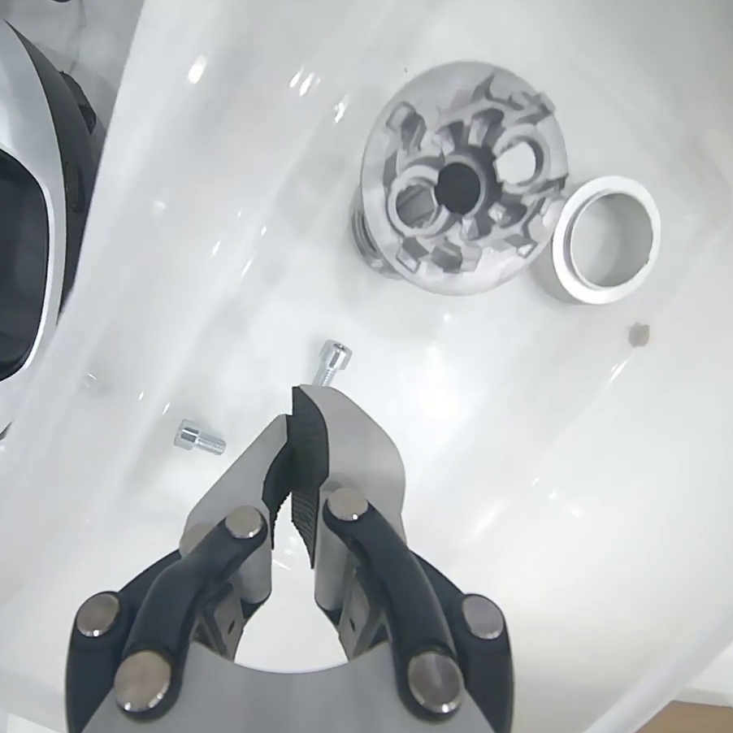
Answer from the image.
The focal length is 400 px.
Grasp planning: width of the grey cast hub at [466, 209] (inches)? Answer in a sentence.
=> A gripper closing on the grey cast hub at [466, 209] needs an opening of about 2.1 in.
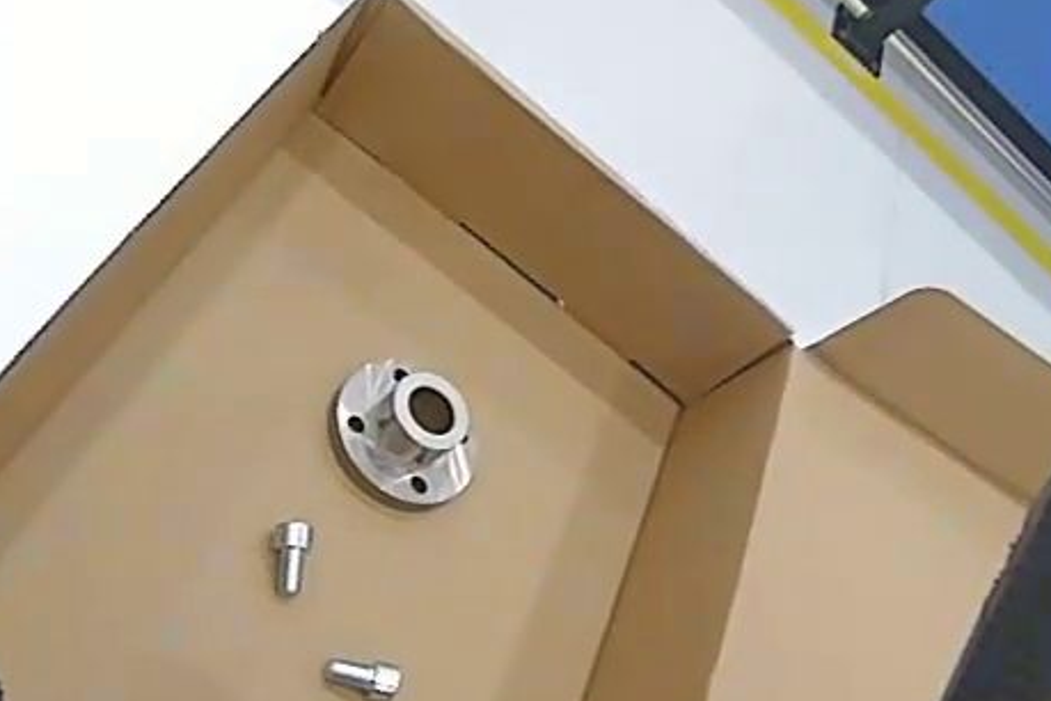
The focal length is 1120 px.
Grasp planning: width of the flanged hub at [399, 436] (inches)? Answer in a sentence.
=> A gripper closing on the flanged hub at [399, 436] needs an opening of about 1.8 in.
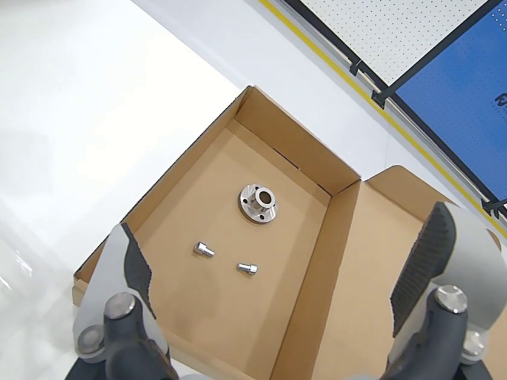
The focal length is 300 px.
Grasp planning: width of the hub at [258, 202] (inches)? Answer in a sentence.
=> A gripper closing on the hub at [258, 202] needs an opening of about 1.8 in.
